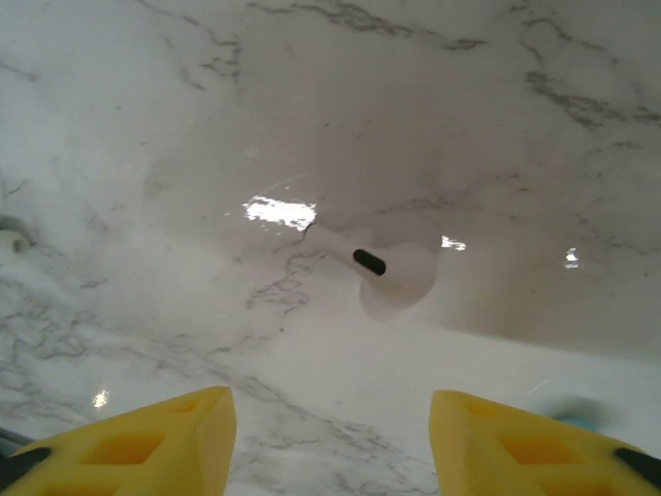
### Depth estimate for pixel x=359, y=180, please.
That's 9.5 centimeters.

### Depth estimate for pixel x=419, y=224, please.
That's 9.6 centimeters.

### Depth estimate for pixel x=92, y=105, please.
That's 10.8 centimeters.

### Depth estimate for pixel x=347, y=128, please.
That's 9.0 centimeters.

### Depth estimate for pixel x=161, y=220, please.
That's 12.1 centimeters.

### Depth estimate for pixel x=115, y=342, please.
That's 16.3 centimeters.

